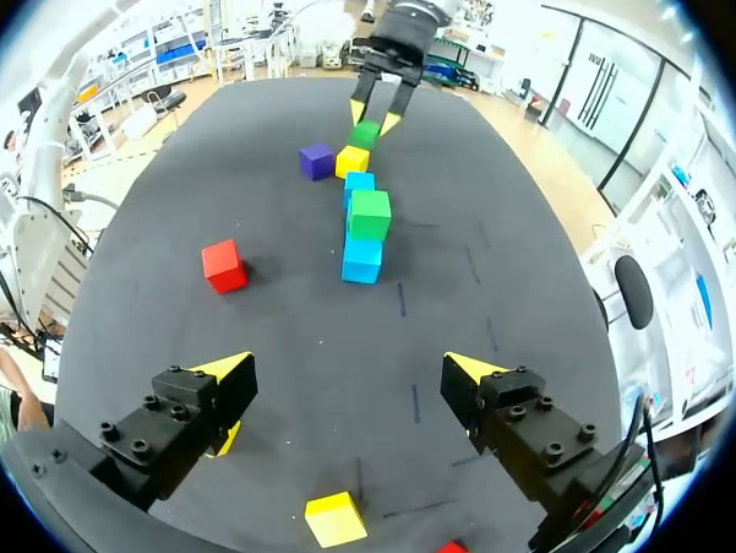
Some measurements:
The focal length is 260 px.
the spot at (388, 207) depth from viewpoint: 195 millimetres
viewer distance to the spot at (352, 71): 2788 millimetres
the spot at (517, 339) depth from viewpoint: 217 millimetres
estimated depth of the spot at (447, 297): 231 millimetres
real distance the spot at (447, 297) to the spot at (517, 339): 84 millimetres
estimated depth of the spot at (321, 152): 273 millimetres
distance from camera to the spot at (391, 196): 290 millimetres
